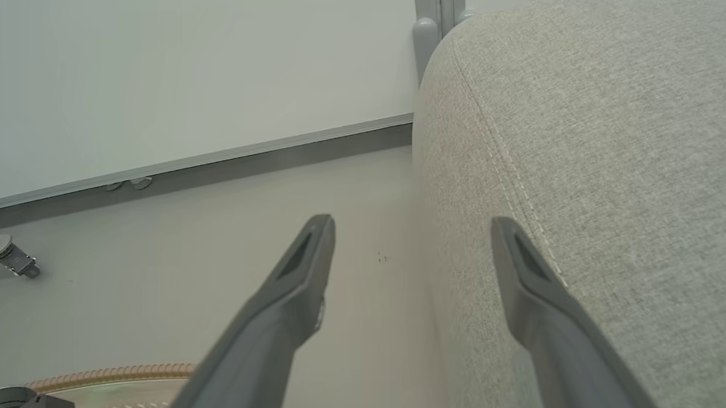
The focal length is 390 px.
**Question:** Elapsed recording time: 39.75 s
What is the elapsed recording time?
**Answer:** The elapsed recording time is 39.75 seconds.

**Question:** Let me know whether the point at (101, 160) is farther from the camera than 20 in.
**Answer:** yes

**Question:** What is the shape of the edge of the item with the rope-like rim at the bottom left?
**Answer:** Curved

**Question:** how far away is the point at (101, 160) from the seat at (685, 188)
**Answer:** approximately 31.9 in

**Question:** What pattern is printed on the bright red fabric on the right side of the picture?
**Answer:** The fabric on the right is not bright red but a plain light grey.

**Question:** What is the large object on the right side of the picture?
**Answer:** An upholstered piece of furniture

